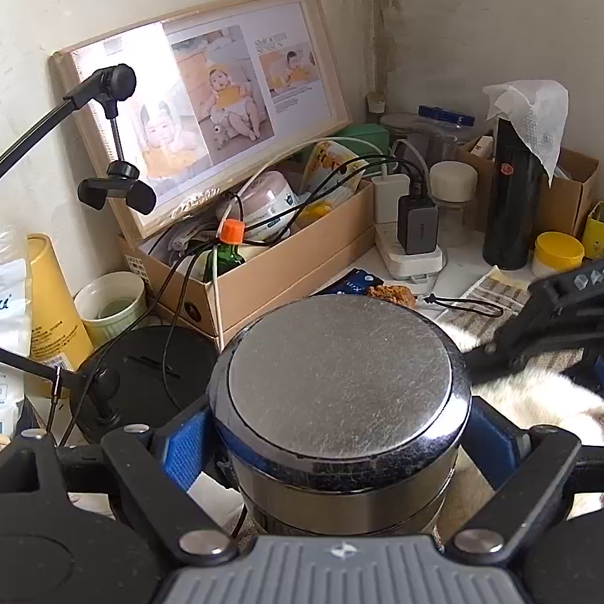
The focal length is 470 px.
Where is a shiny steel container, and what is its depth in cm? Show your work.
Location: (340, 401)
Edge pixels: (214, 414), (468, 414)
Size in pixels = 468 − 214 = 254 px
Physical size ≈ 6.4 cm
Depth = focal length × physical size / size in pixels = 470 × 6.4 / 254 = 11.8 cm
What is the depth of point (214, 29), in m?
0.491
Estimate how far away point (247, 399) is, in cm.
11.6
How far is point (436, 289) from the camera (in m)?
0.559
